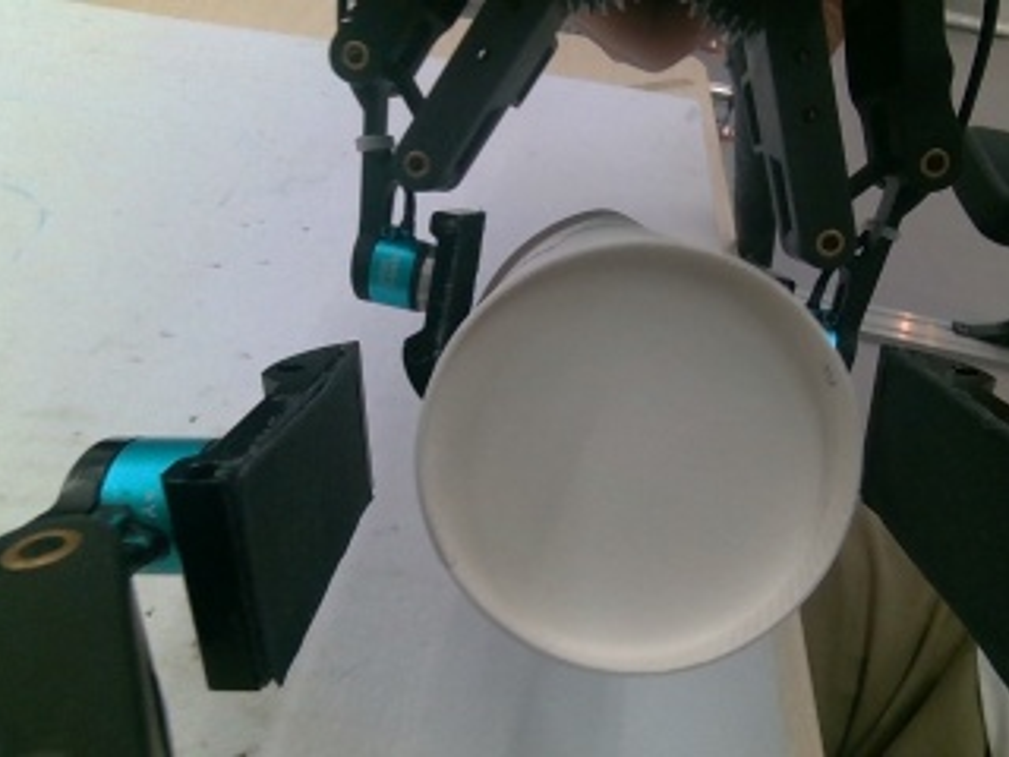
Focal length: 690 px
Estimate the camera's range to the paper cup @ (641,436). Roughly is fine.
Somewhere near 81 millimeters.
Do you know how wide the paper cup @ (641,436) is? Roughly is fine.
It measures about 52 millimeters.
